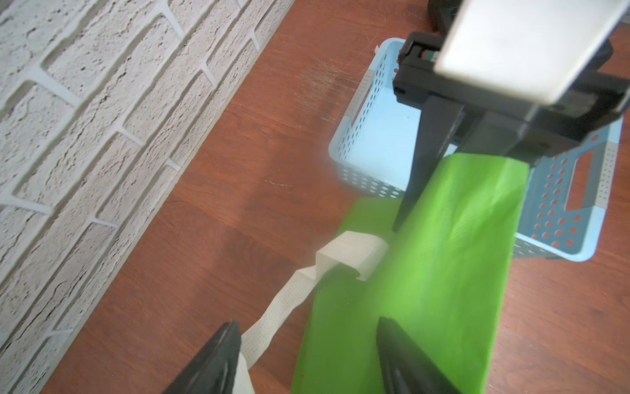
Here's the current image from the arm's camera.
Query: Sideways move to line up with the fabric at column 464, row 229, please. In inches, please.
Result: Approximately 2.7 inches right.
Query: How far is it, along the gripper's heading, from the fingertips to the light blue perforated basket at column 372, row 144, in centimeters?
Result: 32.5 centimeters along the approach axis.
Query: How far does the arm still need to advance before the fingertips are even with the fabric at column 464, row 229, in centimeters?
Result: The fabric at column 464, row 229: 2.0 centimeters.
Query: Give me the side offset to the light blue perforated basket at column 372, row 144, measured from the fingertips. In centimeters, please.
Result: About 11.0 centimeters right.
